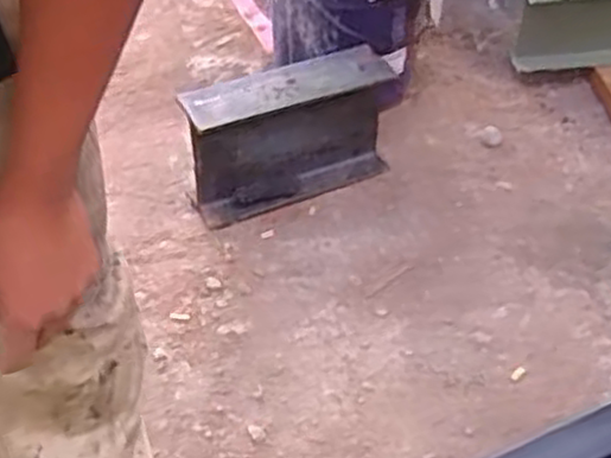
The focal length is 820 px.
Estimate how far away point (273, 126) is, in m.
1.254
